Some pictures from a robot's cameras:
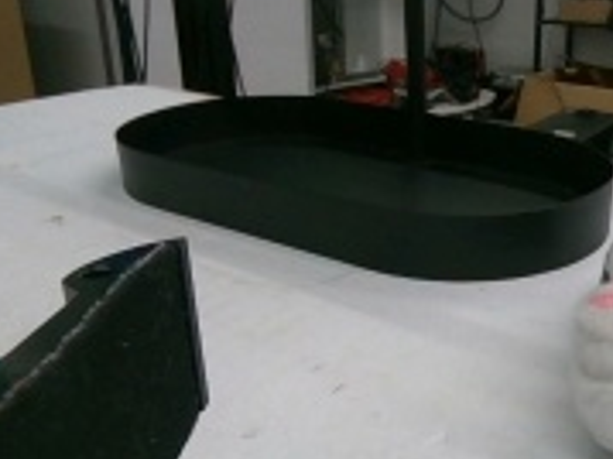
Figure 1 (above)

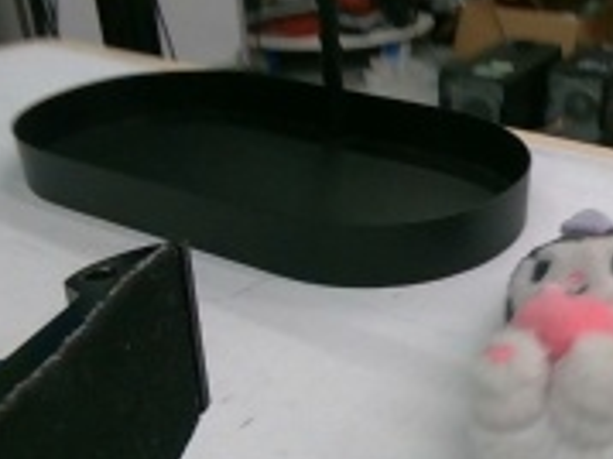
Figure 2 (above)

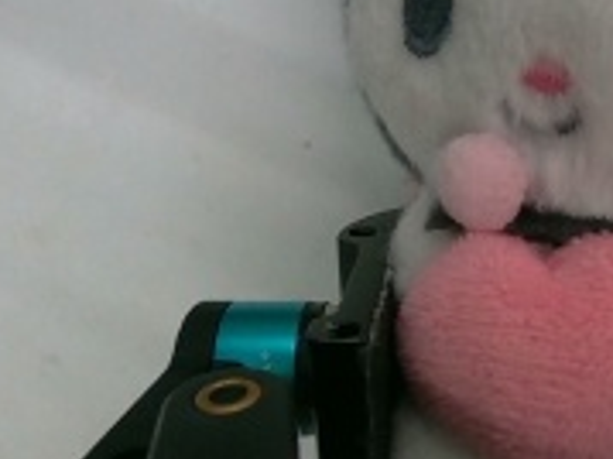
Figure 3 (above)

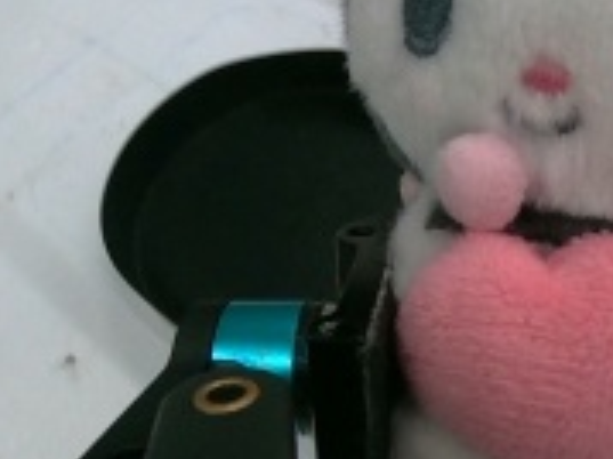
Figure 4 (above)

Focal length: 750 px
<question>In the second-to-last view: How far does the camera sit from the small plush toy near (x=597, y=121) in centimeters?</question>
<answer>about 7.1 centimeters</answer>
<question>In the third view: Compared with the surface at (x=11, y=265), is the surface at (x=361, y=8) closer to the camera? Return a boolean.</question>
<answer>true</answer>
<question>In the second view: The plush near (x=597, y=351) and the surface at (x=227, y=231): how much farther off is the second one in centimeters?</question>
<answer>about 16.0 centimeters</answer>
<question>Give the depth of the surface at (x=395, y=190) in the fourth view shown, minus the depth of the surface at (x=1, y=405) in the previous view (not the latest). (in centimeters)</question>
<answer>20.6 centimeters</answer>
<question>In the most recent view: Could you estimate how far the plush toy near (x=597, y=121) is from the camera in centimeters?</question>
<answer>about 7.3 centimeters</answer>
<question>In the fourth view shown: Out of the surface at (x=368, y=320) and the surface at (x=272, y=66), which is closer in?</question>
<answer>the surface at (x=368, y=320)</answer>
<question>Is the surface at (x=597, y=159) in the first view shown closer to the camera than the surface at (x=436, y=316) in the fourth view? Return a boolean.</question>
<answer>false</answer>
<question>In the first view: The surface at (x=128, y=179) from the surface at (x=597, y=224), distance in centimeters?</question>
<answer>about 24.8 centimeters</answer>
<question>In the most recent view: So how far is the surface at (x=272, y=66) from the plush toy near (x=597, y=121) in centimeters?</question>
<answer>about 32.5 centimeters</answer>
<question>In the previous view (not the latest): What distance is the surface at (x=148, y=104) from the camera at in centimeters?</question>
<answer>about 14.1 centimeters</answer>
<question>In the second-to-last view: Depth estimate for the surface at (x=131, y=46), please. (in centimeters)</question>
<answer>about 14.2 centimeters</answer>
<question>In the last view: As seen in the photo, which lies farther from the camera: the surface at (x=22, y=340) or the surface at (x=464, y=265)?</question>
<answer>the surface at (x=22, y=340)</answer>
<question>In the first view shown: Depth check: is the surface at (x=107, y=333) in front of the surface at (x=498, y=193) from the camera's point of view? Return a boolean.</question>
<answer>true</answer>
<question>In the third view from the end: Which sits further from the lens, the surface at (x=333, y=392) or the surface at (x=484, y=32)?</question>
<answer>the surface at (x=484, y=32)</answer>
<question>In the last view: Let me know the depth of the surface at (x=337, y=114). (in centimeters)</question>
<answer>about 38.7 centimeters</answer>
